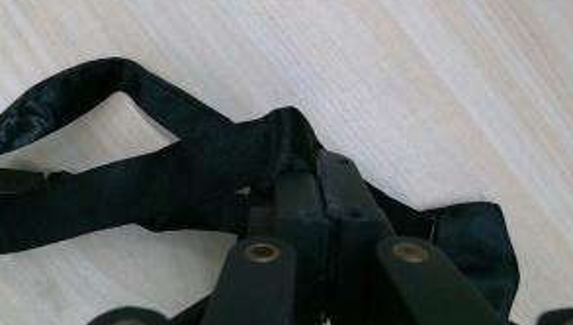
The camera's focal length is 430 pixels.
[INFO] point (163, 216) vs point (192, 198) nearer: point (192, 198)
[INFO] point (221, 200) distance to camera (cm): 13
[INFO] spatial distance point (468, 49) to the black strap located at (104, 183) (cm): 15
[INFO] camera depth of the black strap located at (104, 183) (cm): 11
